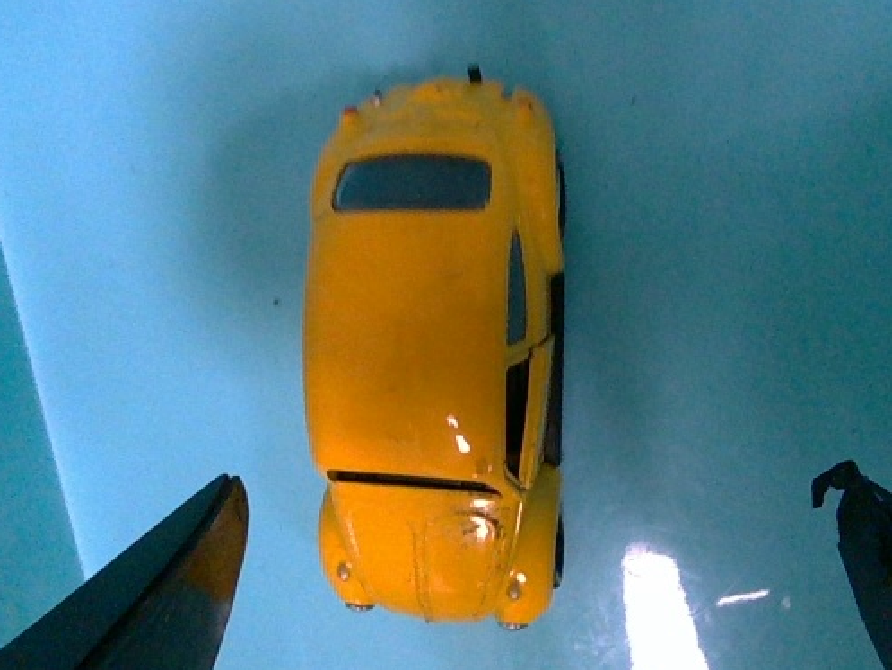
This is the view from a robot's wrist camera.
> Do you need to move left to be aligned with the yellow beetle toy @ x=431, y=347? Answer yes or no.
yes
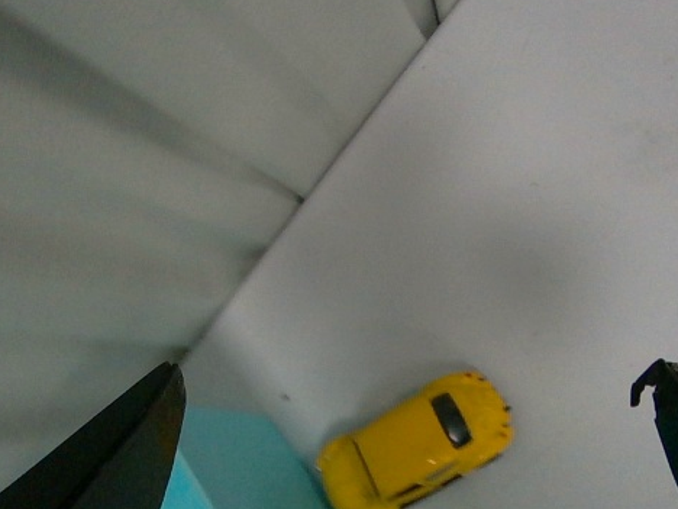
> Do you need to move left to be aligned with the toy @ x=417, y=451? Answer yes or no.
no
